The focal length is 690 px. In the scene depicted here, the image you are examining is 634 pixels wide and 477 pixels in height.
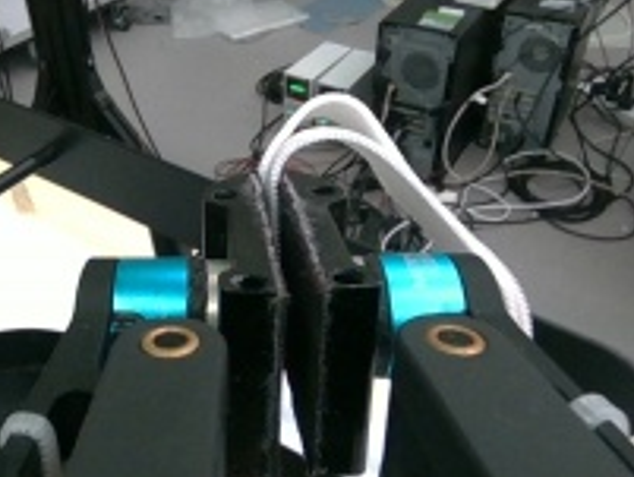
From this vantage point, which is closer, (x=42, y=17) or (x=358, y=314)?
(x=358, y=314)

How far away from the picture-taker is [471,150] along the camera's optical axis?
166.3cm

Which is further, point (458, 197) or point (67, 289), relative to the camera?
point (458, 197)

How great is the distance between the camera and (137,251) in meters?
0.45

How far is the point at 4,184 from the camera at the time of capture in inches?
6.86

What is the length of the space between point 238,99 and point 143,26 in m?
0.62

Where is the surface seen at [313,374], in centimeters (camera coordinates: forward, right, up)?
(8.8, -0.1, -1.7)

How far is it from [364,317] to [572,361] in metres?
0.06

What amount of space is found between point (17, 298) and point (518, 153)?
1.39 metres

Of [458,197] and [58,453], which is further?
[458,197]

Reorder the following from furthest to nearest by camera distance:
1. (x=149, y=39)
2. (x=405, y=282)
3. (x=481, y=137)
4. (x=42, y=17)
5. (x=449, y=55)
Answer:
(x=149, y=39) > (x=481, y=137) > (x=449, y=55) > (x=42, y=17) > (x=405, y=282)

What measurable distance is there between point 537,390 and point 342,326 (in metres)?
0.03

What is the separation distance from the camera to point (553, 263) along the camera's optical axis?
1.41 meters

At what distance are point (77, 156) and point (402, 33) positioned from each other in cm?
130.8

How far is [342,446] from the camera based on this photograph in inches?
3.61

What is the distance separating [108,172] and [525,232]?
4.529 ft

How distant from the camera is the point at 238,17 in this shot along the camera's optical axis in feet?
7.59

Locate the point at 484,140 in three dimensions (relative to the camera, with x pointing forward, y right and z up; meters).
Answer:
(1.668, 0.378, 0.229)

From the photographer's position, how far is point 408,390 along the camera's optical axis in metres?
0.07

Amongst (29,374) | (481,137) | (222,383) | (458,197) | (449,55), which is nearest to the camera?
(222,383)

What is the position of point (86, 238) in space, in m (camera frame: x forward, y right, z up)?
(0.457, -0.159, 0.000)

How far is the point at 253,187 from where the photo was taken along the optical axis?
12.0cm

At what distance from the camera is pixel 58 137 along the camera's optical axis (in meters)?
0.18
